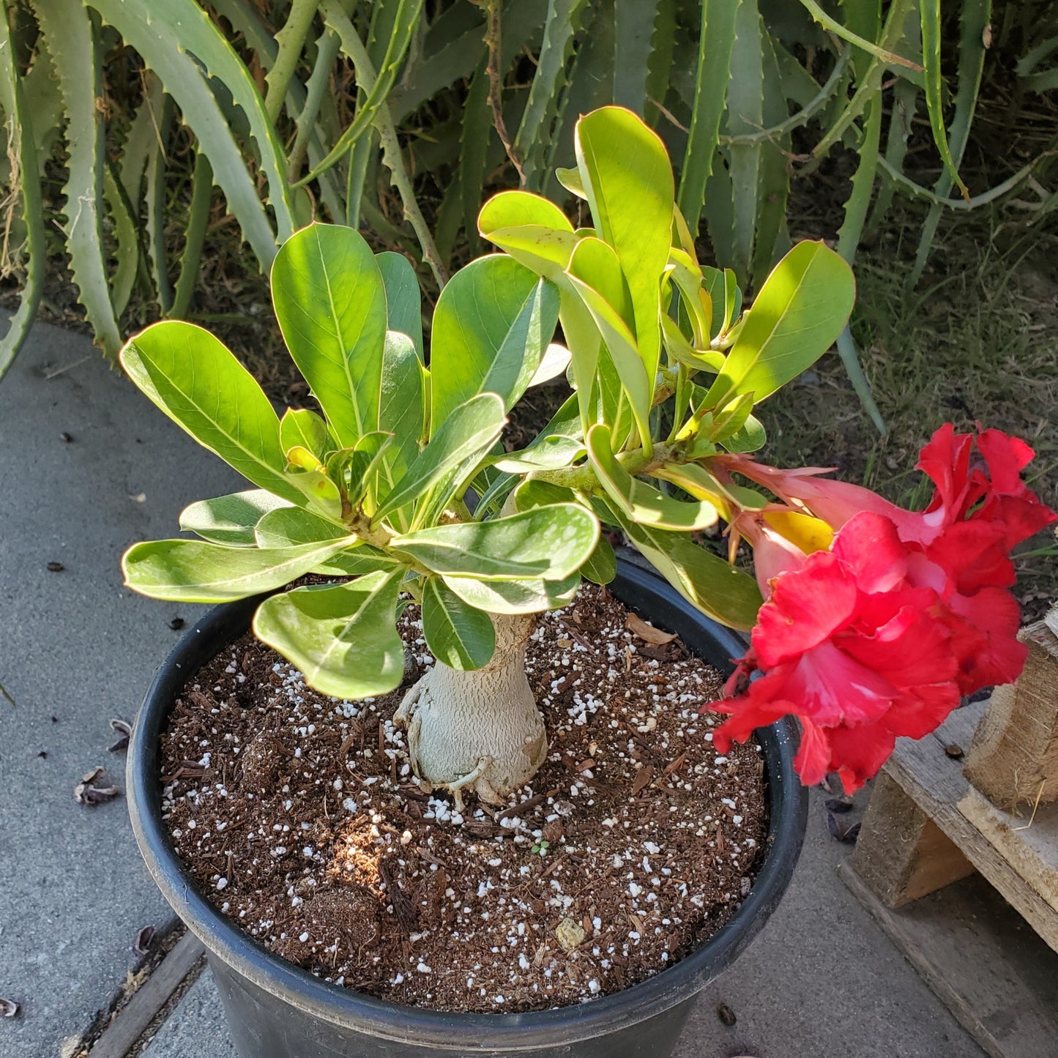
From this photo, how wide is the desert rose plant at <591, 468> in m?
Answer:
About 0.323 m.
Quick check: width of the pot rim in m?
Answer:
About 0.280 m.
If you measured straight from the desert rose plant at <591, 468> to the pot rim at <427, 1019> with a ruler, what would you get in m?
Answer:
About 0.239 m.
